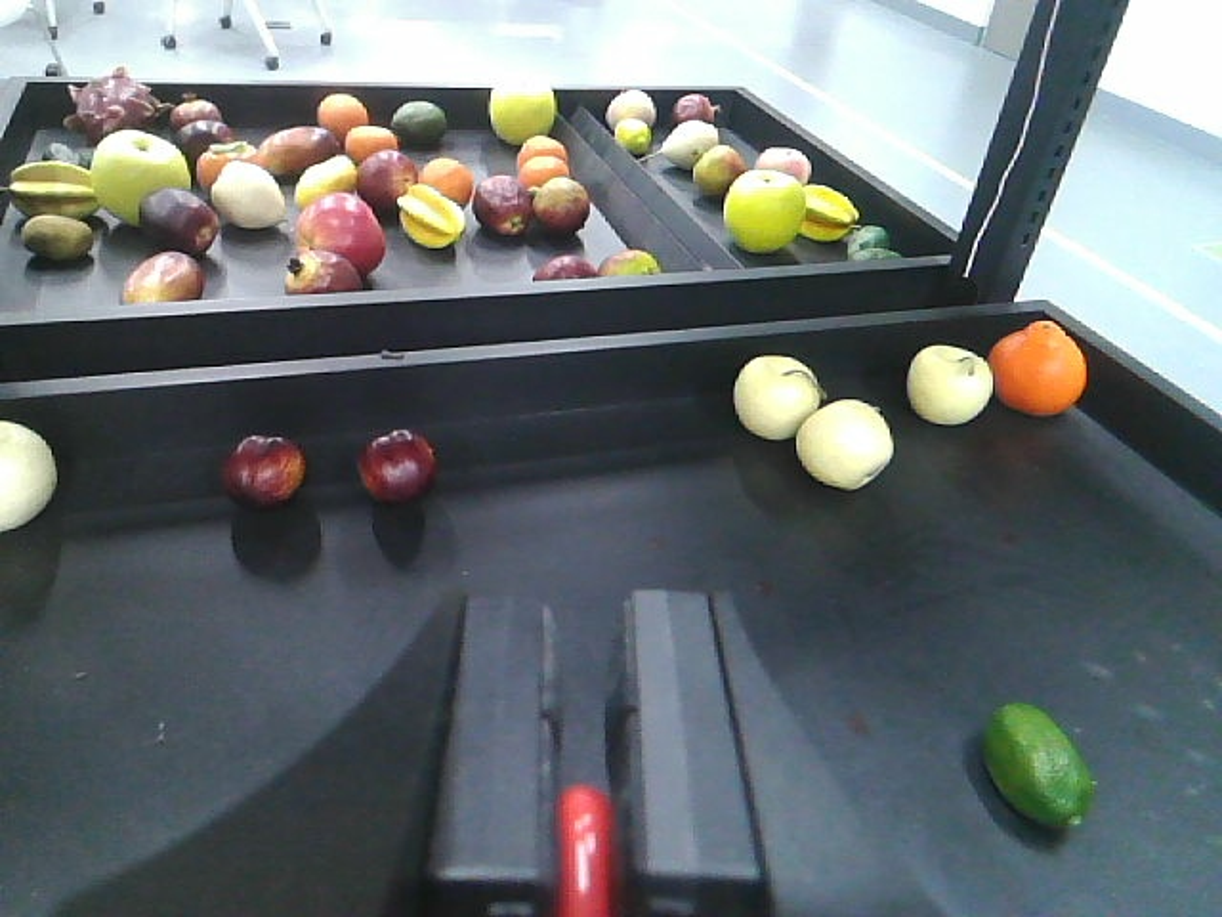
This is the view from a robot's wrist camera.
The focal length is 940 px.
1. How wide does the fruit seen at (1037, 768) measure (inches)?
Something like 2.1 inches.
